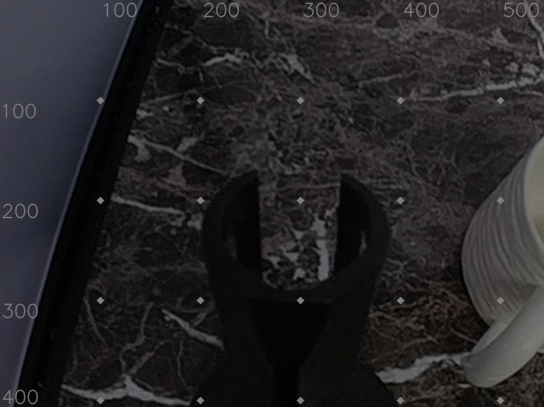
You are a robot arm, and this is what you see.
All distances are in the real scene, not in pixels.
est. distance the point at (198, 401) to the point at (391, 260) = 128 millimetres
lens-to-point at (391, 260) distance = 290 millimetres
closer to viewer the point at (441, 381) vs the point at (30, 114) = The point at (441, 381)
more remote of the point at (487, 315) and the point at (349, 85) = The point at (349, 85)
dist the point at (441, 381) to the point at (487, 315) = 42 millimetres
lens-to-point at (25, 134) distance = 301 millimetres
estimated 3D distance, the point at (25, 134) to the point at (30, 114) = 13 millimetres
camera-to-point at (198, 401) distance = 257 millimetres
